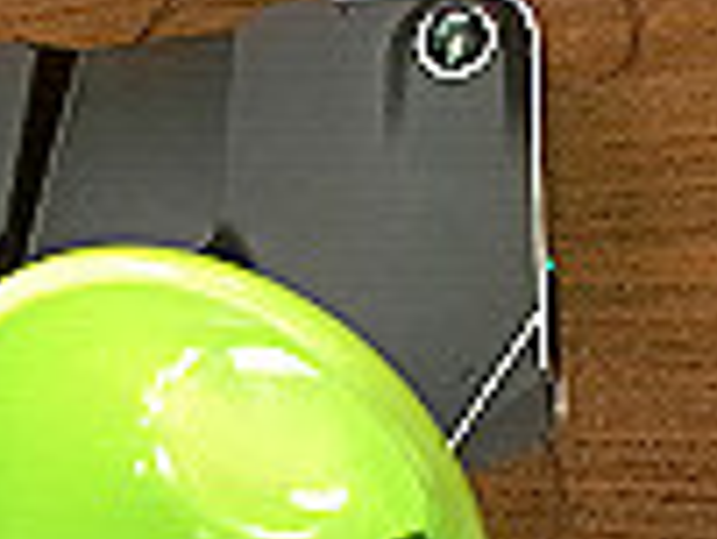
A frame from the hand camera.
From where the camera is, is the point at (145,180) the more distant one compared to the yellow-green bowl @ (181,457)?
yes
